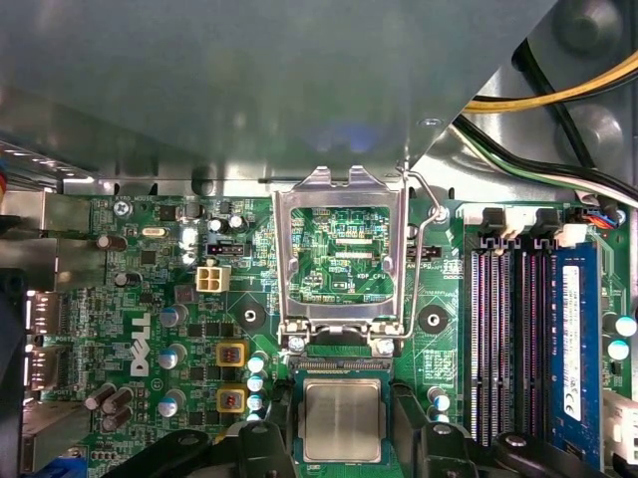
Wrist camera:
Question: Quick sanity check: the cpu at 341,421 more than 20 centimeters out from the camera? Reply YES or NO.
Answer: NO.

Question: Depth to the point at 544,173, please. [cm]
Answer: It's about 16.0 centimeters away.

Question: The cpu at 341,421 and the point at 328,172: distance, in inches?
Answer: Roughly 3.7 inches in a straight line.

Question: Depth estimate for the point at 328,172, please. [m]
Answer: About 0.135 meters from the camera.

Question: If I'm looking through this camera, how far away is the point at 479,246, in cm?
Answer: Around 15.5 centimeters.

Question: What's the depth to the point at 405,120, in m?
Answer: 0.098 meters, roughly.

